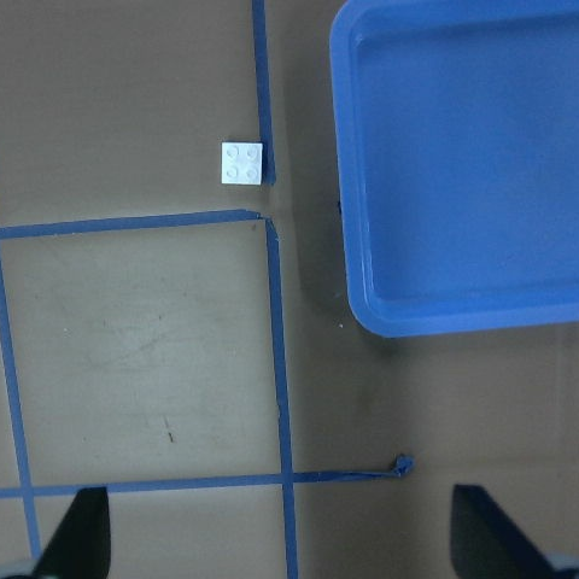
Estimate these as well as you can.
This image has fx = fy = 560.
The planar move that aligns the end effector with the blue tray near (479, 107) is 178 mm to the right and 171 mm up.
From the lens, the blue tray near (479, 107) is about 449 mm away.
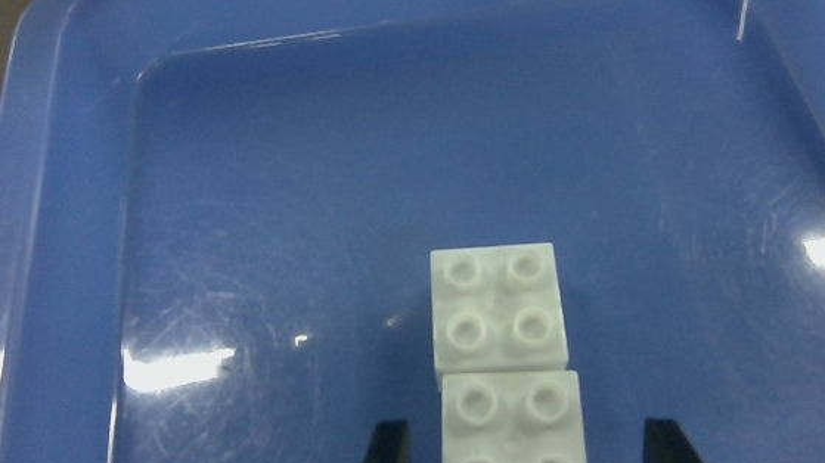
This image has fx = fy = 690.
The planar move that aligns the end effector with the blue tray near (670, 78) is 54 mm to the right and 94 mm up.
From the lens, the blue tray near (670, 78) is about 231 mm away.
